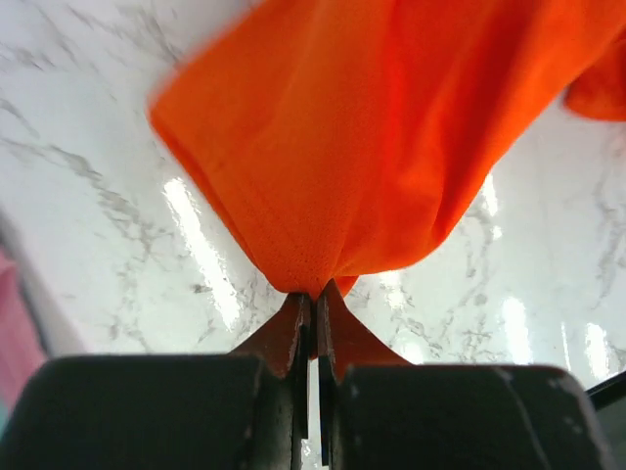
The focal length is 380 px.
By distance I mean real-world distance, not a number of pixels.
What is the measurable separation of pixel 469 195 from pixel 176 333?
0.756 ft

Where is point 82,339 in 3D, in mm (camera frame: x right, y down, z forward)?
(-173, 75, 278)

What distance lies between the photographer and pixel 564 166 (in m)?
0.34

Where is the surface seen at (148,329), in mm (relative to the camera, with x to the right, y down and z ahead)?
(-128, 70, 287)

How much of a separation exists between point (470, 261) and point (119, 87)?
30.2 cm

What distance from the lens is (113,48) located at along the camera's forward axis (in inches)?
9.26

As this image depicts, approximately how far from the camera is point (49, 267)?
0.26 m

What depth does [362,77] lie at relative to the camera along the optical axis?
199mm

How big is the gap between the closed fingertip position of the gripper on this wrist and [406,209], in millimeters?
86

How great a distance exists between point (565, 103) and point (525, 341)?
0.22 metres

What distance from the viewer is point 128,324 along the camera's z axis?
28.3 cm

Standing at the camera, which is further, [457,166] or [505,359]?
[457,166]

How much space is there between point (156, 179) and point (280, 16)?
0.13 meters

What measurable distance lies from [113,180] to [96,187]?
0.48 inches

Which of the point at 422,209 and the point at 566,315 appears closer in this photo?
the point at 422,209

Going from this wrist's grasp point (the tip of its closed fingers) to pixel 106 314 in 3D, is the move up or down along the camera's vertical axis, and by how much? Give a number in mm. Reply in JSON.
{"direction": "down", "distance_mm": 38}

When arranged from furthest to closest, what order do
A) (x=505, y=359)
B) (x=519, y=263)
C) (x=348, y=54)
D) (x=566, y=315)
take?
1. (x=566, y=315)
2. (x=519, y=263)
3. (x=348, y=54)
4. (x=505, y=359)

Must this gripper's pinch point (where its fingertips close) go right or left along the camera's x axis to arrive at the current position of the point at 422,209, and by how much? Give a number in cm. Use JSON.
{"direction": "right", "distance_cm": 5.9}

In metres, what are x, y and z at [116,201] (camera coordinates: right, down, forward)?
(-0.137, -0.024, 0.259)

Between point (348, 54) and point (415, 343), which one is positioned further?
point (415, 343)

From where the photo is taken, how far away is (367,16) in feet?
0.67

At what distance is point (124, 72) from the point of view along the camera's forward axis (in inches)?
9.45

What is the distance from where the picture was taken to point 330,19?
0.21 metres

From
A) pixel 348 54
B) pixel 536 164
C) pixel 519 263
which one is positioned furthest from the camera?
pixel 519 263

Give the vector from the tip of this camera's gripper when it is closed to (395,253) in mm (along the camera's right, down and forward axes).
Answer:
(45, -9, 65)

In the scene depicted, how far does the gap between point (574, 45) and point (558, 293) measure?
0.816 ft

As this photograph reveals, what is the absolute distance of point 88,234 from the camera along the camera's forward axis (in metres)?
0.26
